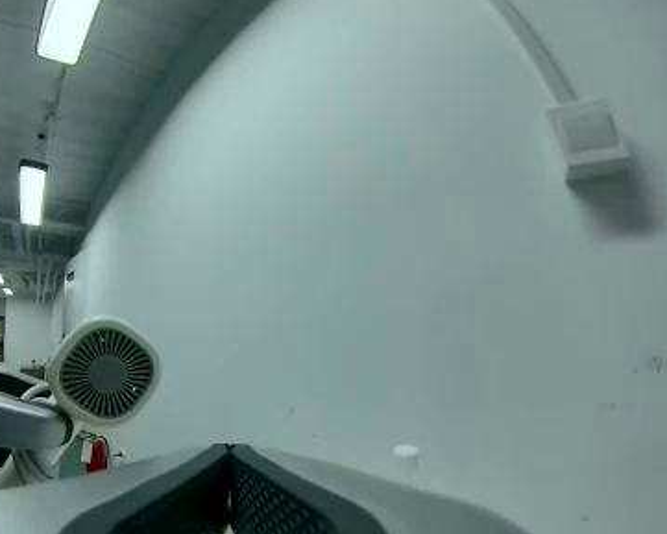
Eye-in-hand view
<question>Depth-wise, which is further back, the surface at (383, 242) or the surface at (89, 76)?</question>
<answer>surface at (89, 76)</answer>
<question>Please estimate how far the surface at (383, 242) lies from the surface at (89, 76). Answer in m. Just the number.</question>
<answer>1.857</answer>
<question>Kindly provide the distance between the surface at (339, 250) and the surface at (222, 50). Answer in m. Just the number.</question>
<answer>0.995</answer>
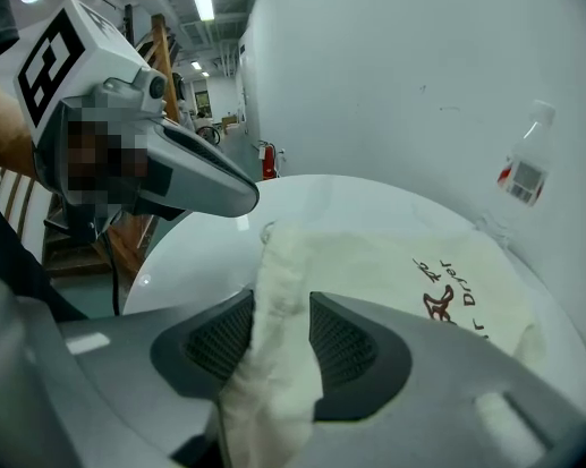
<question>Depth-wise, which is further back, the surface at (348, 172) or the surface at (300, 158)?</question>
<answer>surface at (300, 158)</answer>
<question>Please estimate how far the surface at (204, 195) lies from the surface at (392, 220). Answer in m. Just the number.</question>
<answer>0.280</answer>
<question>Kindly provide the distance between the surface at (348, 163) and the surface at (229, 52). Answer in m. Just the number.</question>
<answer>4.184</answer>
